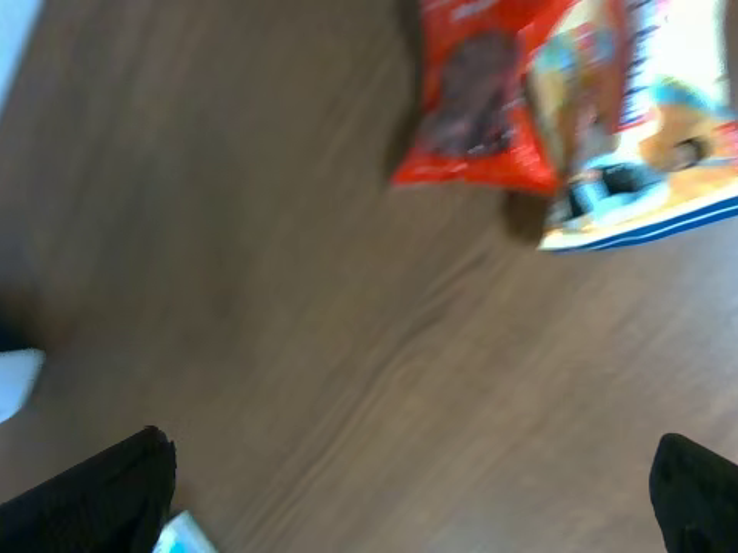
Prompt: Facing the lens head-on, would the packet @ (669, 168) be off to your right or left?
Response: Left.

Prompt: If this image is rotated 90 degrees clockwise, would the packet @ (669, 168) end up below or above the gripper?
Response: Below.

